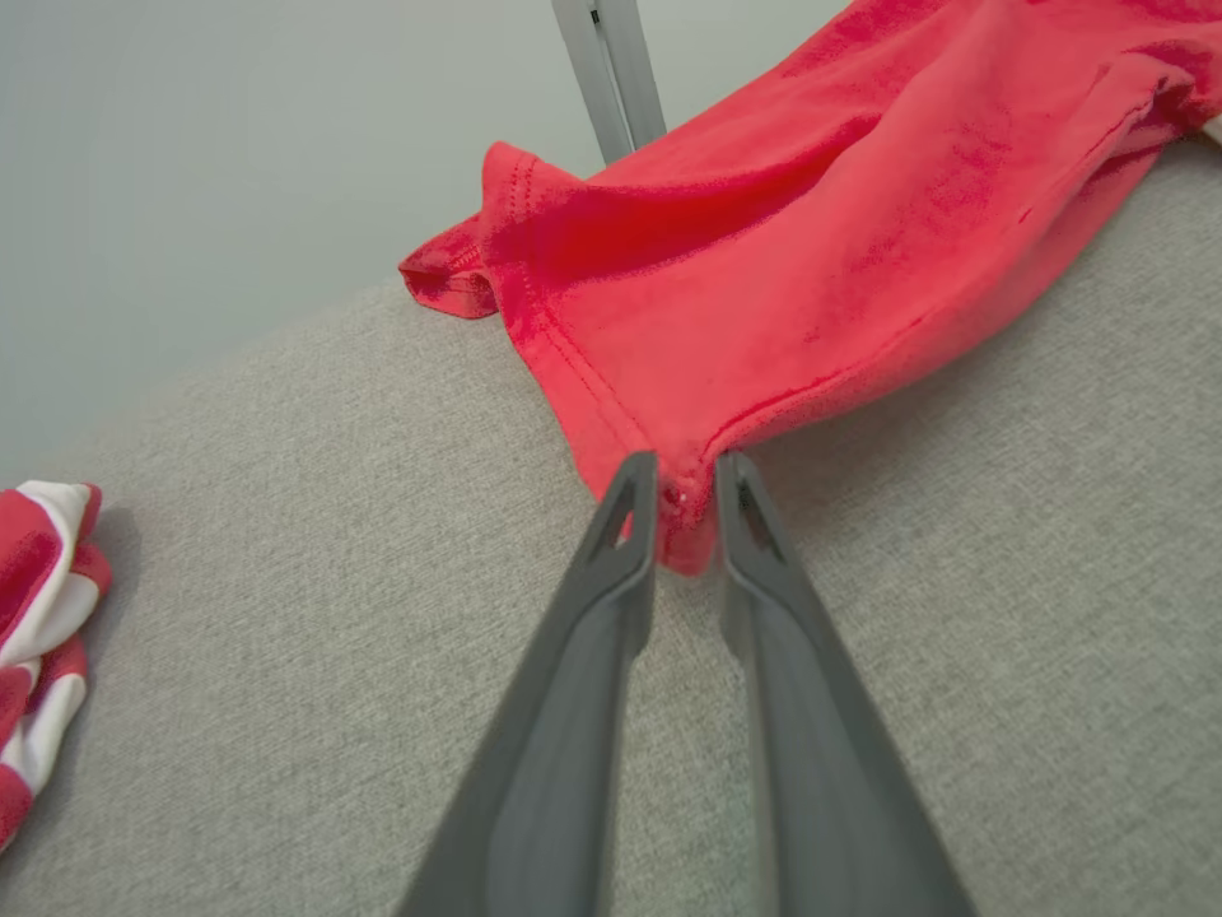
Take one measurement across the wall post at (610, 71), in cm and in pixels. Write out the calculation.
Physical size ~ 7.6 cm
Edge pixels: (578, 82), (649, 58)
Size in pixels = sqrt((649 - 578)**2 + (82 - 58)**2) = 75 px
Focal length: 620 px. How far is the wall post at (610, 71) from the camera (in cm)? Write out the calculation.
Depth = focal length * physical size / size in pixels = 620 * 7.6 / 75 = 62.8 cm
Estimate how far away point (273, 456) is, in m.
0.24
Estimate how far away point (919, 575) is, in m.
0.14
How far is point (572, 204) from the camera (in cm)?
21.1
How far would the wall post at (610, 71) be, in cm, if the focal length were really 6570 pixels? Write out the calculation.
Depth = focal length * physical size / size in pixels = 6570 * 7.6 / 75 = 665.8 cm
